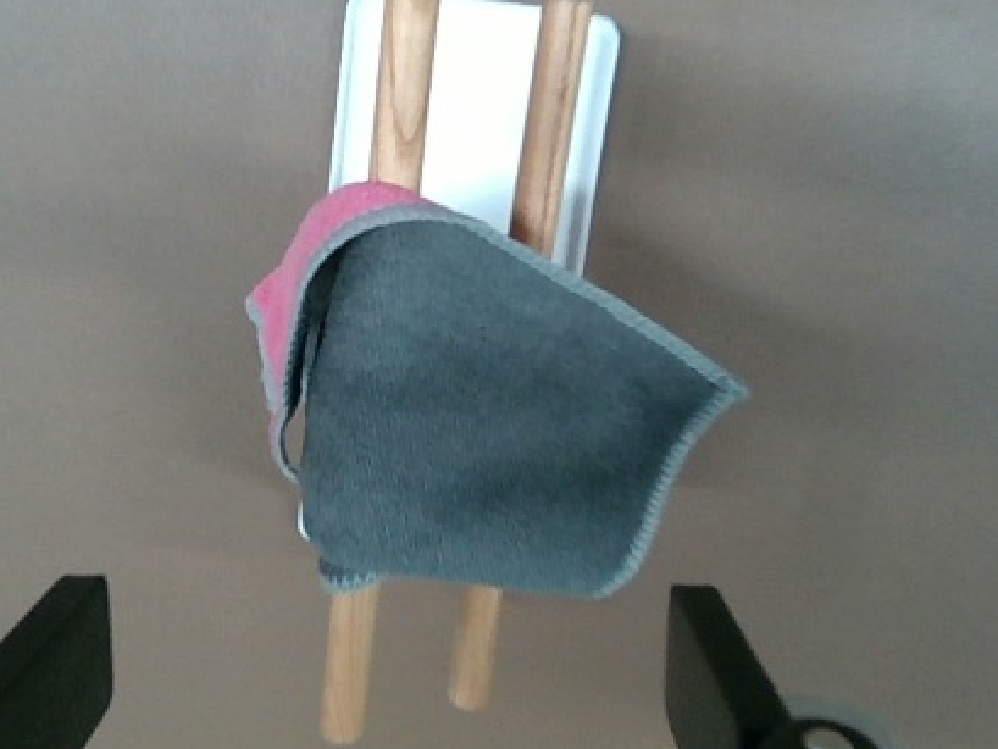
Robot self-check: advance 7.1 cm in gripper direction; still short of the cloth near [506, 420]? yes
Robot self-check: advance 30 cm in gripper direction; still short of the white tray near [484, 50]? no
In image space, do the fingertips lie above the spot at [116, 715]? Yes.
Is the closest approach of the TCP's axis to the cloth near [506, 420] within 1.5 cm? no
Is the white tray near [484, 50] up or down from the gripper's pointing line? To aim directly at the white tray near [484, 50], the end effector must shift, in its own frame, up.
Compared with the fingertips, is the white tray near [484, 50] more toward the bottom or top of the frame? The white tray near [484, 50] is nearer the top of the frame than the fingertips.
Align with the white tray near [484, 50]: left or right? From the hand's current position, the white tray near [484, 50] is to the right.
